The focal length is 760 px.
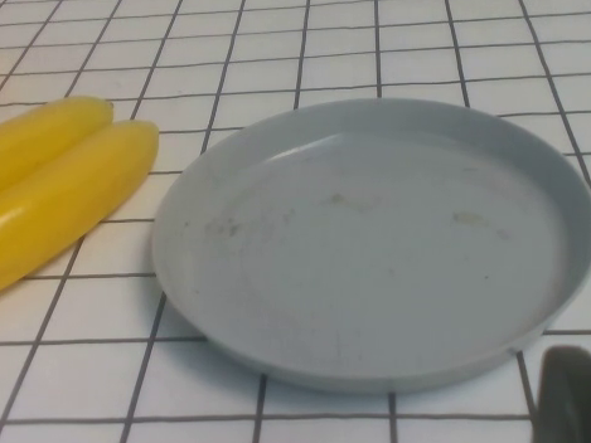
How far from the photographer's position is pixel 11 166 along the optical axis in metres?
0.38

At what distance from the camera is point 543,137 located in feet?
1.33

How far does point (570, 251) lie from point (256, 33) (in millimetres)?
294

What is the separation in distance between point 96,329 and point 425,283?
0.466ft

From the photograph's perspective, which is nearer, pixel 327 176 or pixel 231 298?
pixel 231 298

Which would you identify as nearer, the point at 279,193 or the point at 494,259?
the point at 494,259

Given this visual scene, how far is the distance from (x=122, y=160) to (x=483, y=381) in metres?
0.21

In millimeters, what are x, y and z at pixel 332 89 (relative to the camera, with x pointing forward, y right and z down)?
(465, 22, -79)

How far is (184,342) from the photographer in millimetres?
315

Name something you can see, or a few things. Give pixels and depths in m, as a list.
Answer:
- bananas [22,198]: 0.349 m
- grey plate [373,235]: 0.353 m

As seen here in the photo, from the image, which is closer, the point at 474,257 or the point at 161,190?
the point at 474,257

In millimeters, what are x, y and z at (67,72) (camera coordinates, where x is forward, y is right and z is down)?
(521, -152, -99)

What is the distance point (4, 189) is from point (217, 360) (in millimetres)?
149

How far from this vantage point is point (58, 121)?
0.41m

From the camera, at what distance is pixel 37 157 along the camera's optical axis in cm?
39.0

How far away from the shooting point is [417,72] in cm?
47.1

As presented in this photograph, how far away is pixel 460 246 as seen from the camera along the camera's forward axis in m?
0.34

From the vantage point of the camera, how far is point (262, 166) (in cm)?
40.1
